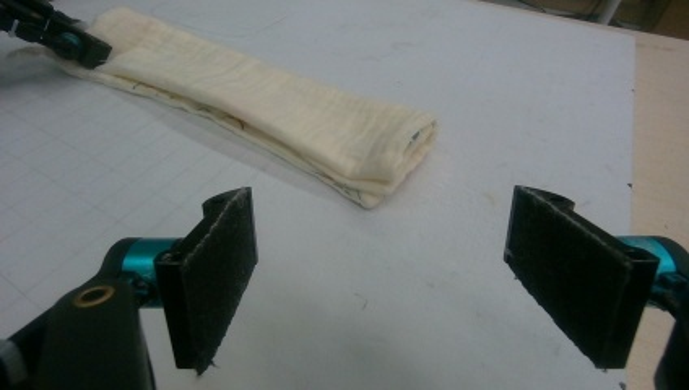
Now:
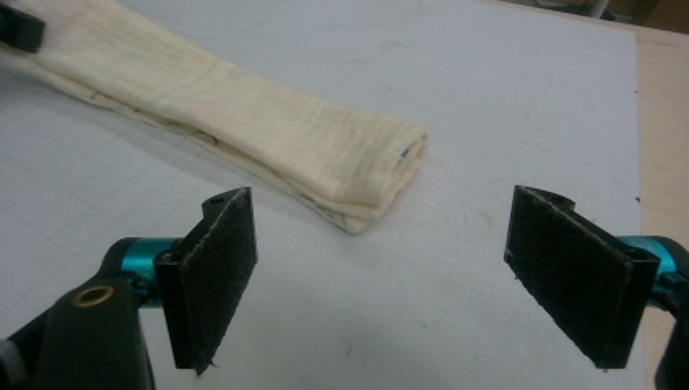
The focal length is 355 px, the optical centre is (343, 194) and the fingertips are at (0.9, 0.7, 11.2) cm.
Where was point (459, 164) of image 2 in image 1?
[464, 151]
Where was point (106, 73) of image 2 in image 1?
[148, 67]
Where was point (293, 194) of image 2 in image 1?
[312, 173]
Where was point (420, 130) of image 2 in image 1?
[429, 117]
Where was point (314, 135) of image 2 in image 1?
[332, 121]
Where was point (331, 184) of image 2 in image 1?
[348, 163]
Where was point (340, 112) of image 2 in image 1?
[356, 102]
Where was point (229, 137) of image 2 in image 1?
[256, 119]
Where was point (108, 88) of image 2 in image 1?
[147, 76]
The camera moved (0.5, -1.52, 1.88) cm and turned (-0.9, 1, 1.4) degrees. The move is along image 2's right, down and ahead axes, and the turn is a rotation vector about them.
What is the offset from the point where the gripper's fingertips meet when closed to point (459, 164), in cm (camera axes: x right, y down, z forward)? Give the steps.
Match in image 1: (464, 151)
Lens distortion: small
With the camera's turn undone = (464, 151) rotated by (0.9, -1, -1.4) degrees = (456, 143)
Shift in y = 143 − 164 = -21 px
Pixels from centre = 143 − 194 = -51 px
Depth = (focal length × move down − pixels from centre × move ahead) / shift = (355 × (-1.52) − (-51) × 1.88) / (-21) = (-539.6 − (-95.88)) / (-21) = -443.72 / (-21) = 21.1 cm
Right of the camera = (x − centre x) × depth / focal length = (459 − 343) × 21.1 / 355 = 6.9 cm
Down from the camera = (y − centre y) × depth / focal length = (164 − 194) × 21.1 / 355 = -1.8 cm
Offset = (right, down, depth) − fingertips = (6.9, -1.8, 21.1) − (0.9, 0.7, 11.2) = (6.0, -2.5, 9.9) cm
Between the fingers? no
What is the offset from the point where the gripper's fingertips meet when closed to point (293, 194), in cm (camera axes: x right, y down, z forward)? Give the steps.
Match in image 1: (312, 173)
Lens distortion: small
With the camera's turn undone = (312, 173) rotated by (0.9, -1, -1.4) degrees = (305, 168)
Shift in y = 168 − 194 = -26 px
Pixels from centre = 168 − 194 = -26 px
Depth = (focal length × move down − pixels from centre × move ahead) / shift = (355 × (-1.52) − (-26) × 1.88) / (-26) = (-539.6 − (-48.88)) / (-26) = -490.72 / (-26) = 18.9 cm
Right of the camera = (x − centre x) × depth / focal length = (293 − 343) × 18.9 / 355 = -2.7 cm
Down from the camera = (y − centre y) × depth / focal length = (194 − 194) × 18.9 / 355 = 0.0 cm
Offset = (right, down, depth) − fingertips = (-2.7, 0.0, 18.9) − (0.9, 0.7, 11.2) = (-3.6, -0.7, 7.7) cm
Between the fingers? no
